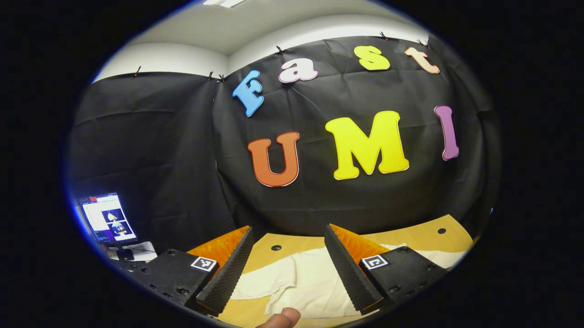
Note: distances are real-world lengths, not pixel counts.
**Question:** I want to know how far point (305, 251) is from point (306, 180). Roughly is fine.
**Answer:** Around 15 inches, point to point.

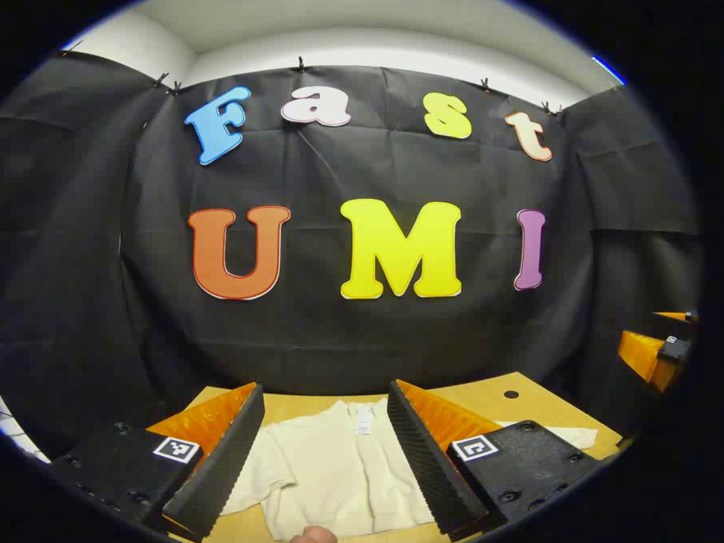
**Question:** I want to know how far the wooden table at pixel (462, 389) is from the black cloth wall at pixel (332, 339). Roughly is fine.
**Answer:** Around 18 inches, point to point.

